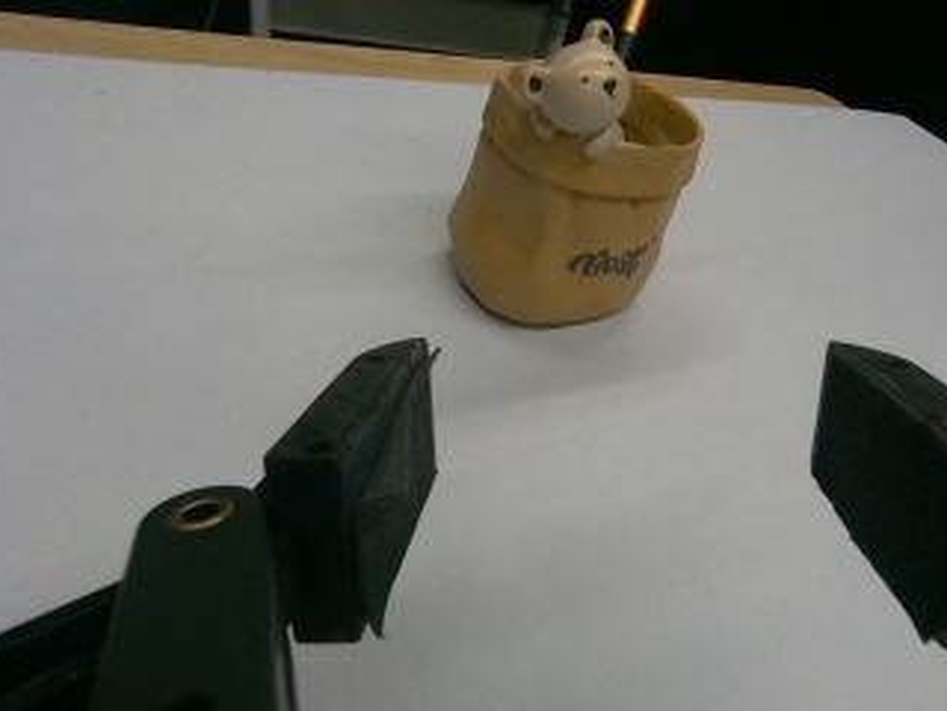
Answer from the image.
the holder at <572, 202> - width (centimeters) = 7.4
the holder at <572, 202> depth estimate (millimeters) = 215
